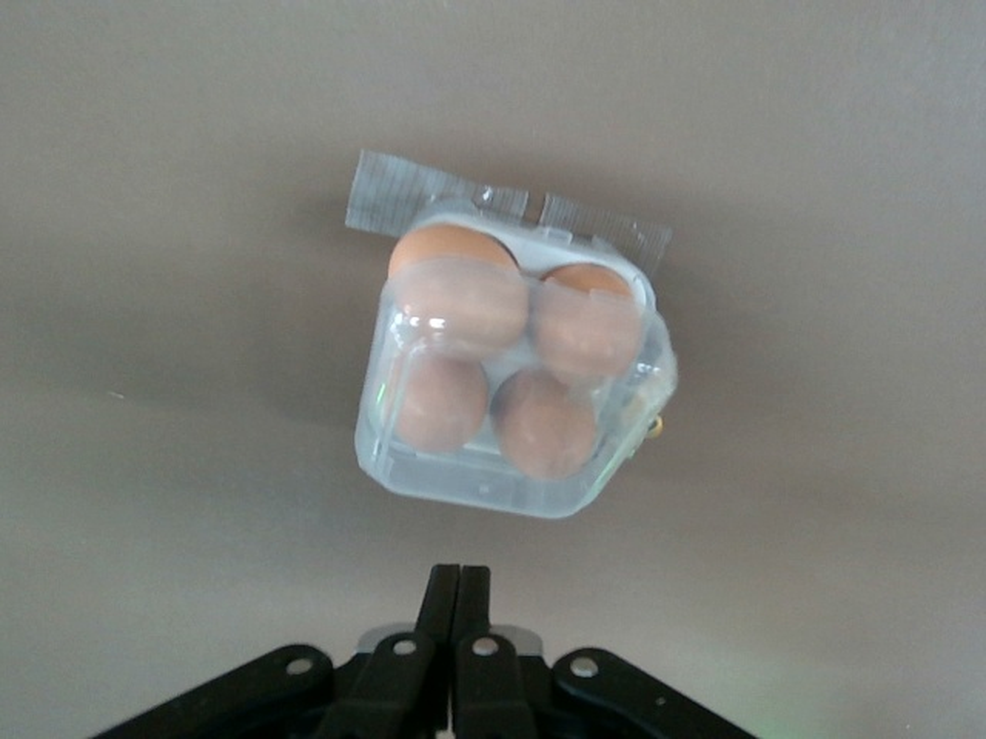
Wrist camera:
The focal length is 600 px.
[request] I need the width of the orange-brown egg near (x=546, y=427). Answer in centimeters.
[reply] Around 4.6cm, I'd say.
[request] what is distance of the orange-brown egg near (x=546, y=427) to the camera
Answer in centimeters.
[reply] That's 23.8cm.
